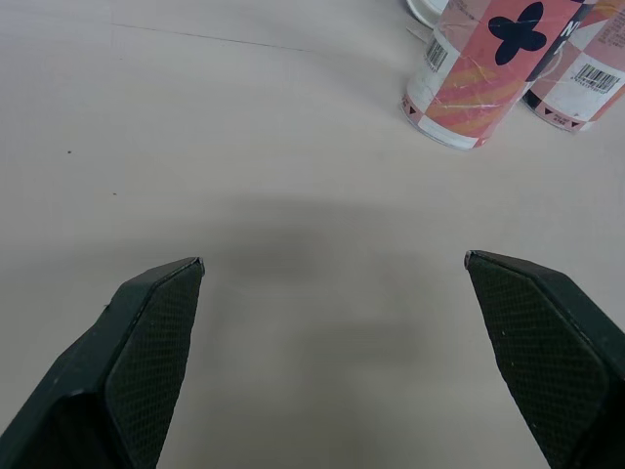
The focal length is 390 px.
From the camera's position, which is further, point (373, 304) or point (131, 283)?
point (373, 304)

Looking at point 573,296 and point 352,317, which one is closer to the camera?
point 573,296

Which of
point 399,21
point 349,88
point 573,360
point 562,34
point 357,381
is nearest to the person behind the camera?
point 573,360

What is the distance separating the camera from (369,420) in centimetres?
10.3

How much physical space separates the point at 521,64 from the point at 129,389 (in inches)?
8.68

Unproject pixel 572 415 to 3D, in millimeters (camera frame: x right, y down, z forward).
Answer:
(43, 30, 63)

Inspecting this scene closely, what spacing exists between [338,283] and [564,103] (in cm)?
26.0

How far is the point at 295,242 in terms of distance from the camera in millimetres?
154

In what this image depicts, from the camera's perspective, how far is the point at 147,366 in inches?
2.69

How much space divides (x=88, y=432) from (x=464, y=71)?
0.735 ft

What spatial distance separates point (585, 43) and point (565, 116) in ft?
0.168

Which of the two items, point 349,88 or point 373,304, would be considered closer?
point 373,304

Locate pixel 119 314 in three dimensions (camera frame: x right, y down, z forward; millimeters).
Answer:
(-35, 14, 68)

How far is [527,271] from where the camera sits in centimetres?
7.9

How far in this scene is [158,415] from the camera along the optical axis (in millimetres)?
73

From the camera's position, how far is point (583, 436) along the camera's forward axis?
6.1 cm

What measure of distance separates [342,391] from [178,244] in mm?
76

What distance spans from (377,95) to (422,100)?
3.8 centimetres

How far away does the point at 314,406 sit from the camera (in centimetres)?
10.5

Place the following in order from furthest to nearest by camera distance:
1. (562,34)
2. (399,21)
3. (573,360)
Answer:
(399,21) → (562,34) → (573,360)

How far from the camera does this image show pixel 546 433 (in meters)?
0.070

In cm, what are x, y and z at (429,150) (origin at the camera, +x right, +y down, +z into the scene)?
(7.1, -5.1, 23.5)

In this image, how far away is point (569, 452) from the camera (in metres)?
0.064
